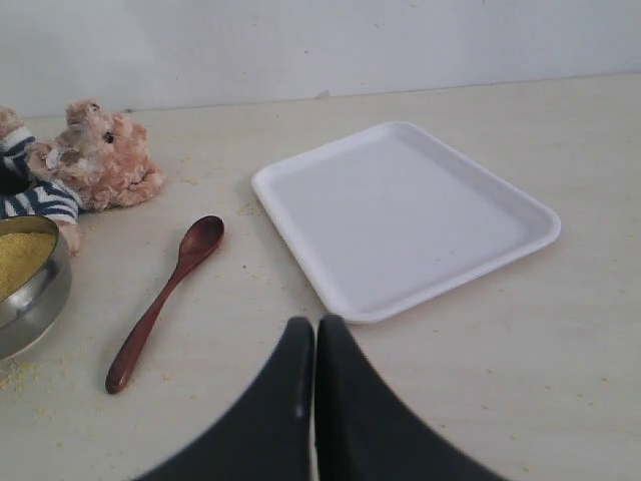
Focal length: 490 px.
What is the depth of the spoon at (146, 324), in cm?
42.5
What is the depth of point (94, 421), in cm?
32.9
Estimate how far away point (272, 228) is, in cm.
46.6
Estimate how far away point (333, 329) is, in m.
0.108
